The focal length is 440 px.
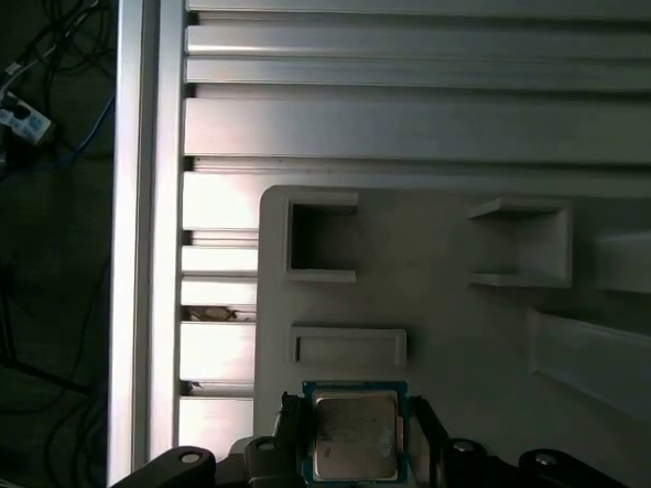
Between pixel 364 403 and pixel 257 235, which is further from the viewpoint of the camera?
pixel 257 235

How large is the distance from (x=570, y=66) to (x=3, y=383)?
51.88 inches

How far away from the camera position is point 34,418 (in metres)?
1.060

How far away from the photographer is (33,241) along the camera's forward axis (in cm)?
106.8

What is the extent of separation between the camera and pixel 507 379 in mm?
224

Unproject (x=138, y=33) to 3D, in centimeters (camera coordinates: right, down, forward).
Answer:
(-10.1, -11.3, 23.3)

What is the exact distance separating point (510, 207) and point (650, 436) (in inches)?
5.96

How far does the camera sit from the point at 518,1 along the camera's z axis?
237mm

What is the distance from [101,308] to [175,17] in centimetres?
99.9

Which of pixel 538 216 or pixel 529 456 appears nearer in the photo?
pixel 529 456

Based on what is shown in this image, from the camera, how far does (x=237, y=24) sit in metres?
0.237

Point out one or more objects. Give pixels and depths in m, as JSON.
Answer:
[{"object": "cpu", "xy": [355, 437], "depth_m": 0.149}, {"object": "grey tray", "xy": [446, 342], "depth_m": 0.224}]

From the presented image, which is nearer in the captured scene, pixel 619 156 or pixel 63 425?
pixel 619 156

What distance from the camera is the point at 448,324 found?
0.736 ft

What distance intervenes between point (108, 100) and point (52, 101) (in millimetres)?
141

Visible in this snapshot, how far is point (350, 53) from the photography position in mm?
236

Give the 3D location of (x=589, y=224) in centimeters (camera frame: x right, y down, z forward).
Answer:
(13.9, -1.0, 22.7)

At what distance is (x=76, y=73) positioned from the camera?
1082mm
